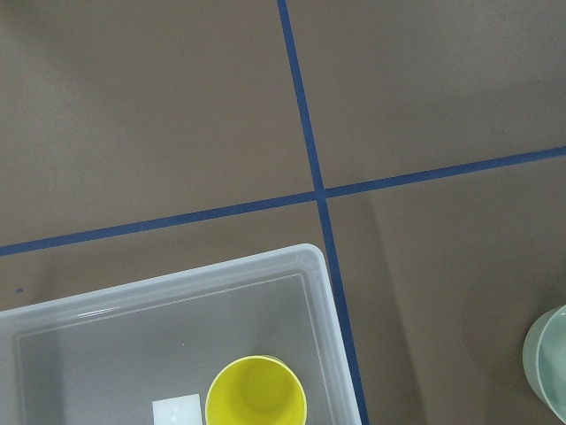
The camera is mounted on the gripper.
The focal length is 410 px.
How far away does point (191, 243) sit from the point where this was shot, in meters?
0.422
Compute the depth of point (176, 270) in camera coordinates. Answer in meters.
0.417
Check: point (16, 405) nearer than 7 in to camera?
nope
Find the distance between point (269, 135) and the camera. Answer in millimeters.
442
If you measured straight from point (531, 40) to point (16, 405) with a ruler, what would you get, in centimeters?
65.7
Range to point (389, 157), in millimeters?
434
